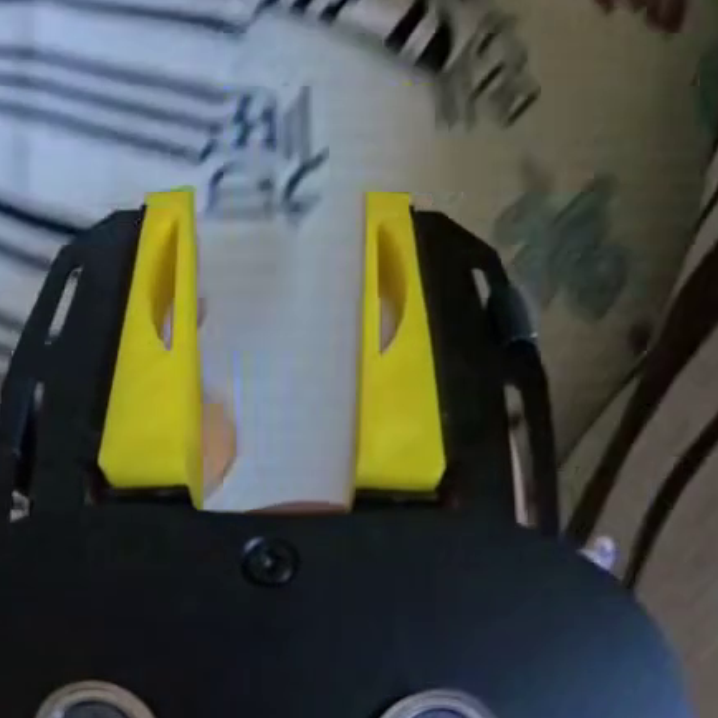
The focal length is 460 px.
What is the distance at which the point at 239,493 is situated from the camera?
226mm

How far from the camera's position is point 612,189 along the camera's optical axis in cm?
21.7

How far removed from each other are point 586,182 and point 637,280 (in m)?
0.060

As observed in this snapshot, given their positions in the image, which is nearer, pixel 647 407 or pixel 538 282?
pixel 647 407

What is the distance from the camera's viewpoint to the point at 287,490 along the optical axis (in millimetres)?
227

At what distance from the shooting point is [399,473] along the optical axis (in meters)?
0.069

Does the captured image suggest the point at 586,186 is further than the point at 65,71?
Yes

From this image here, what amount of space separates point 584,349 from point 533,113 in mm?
121

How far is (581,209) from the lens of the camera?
0.709 feet

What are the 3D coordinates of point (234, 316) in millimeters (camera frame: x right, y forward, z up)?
(-56, 206, 18)

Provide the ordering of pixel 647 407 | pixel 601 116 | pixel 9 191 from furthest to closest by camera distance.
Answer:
1. pixel 601 116
2. pixel 9 191
3. pixel 647 407

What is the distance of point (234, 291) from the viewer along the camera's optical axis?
8.01 inches

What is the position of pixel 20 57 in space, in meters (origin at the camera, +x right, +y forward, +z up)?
(-0.170, 0.155, 0.140)

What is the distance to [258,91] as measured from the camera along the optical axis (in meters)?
0.184

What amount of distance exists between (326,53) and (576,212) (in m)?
0.148

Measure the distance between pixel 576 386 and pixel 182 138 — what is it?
0.228m

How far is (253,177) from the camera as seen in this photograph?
19.3 cm

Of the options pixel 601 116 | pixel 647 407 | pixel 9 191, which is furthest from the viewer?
pixel 601 116

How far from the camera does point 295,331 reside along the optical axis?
21.1 centimetres

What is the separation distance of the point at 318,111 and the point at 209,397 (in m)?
0.143

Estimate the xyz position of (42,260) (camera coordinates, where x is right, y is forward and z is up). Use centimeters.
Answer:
(-14.7, 18.1, 3.8)

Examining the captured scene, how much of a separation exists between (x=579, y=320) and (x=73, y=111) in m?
0.270

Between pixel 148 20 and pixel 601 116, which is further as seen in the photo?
pixel 601 116
